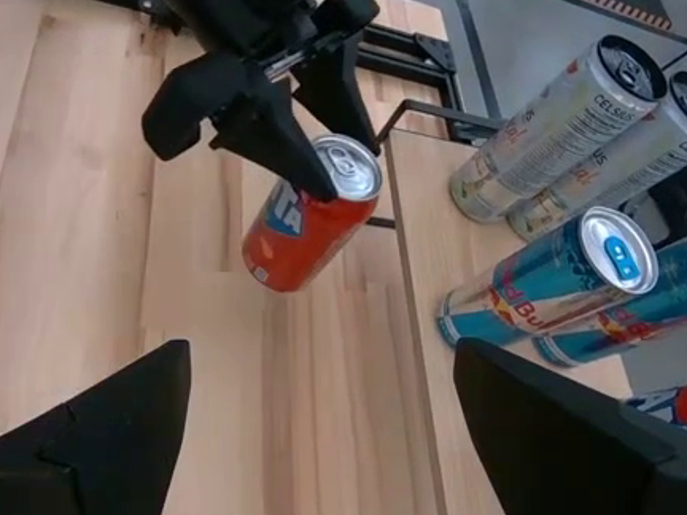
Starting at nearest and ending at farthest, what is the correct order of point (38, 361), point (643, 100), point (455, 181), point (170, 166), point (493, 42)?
point (643, 100)
point (38, 361)
point (455, 181)
point (170, 166)
point (493, 42)

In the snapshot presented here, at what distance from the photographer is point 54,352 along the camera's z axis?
1.300ft

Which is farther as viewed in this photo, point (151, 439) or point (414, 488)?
point (414, 488)

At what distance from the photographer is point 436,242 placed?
16.88 inches

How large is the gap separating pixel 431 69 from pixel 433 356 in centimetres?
51.4

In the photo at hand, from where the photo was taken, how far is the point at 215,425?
0.428m

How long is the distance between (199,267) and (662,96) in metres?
0.382

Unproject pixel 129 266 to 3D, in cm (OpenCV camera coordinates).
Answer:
(-19.8, 0.8, 45.7)

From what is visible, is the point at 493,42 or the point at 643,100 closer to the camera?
the point at 643,100

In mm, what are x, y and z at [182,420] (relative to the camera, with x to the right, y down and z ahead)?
(-31, 31, 95)

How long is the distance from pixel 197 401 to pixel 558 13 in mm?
3153

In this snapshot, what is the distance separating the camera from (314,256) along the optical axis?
36.1 centimetres

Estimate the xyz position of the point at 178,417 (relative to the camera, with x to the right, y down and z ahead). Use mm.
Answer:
(-30, 30, 91)

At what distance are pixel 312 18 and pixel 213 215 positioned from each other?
24.2cm

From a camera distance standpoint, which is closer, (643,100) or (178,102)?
(178,102)

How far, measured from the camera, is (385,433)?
49.6cm

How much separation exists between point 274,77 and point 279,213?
0.087m

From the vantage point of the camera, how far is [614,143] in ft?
1.250

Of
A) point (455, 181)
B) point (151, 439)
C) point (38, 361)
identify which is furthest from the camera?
point (455, 181)

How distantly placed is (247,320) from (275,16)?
28.1cm

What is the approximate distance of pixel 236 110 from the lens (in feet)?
0.900

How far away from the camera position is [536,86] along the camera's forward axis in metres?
2.511

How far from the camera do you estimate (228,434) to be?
16.92 inches
